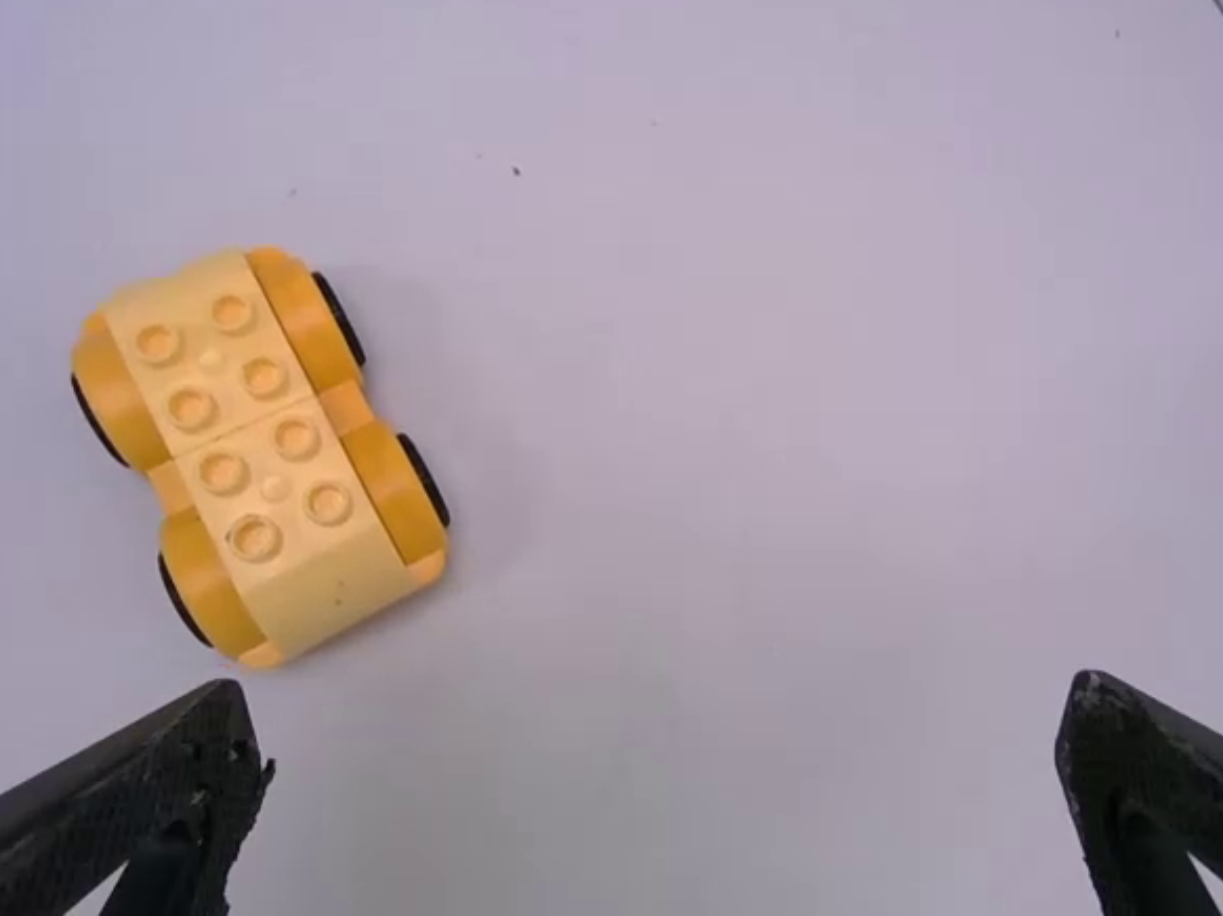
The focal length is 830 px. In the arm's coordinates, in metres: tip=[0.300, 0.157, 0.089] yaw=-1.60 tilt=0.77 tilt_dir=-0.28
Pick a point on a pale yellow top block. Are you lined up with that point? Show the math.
Pale yellow top block: pixel (200, 339)
Spot straight below the gripper: (549, 691)
Error right in the image ≈ -0.081 m
Error up in the image ≈ 0.075 m
Image right, in the arm's axes = (cos(yaw), sin(yaw)) = (cos(-1.60), sin(-1.60)) = (-0.029, -1.000)
Image up, in the arm's axes = (-sin(yaw), cos(yaw)) = (1.000, -0.029)
Move = error right × image right + error up × image up = -0.081 × (-0.029, -1.000) + 0.075 × (1.000, -0.029) = (0.077, 0.079) m
Goal = tip + move = (0.300, 0.157) + (0.077, 0.079) = (0.377, 0.236) m
Length of the move = √(0.077² + 0.079²) = 0.110 m
Lined up (within 0.02 m)? 0.110 ≥ 0.02, so no
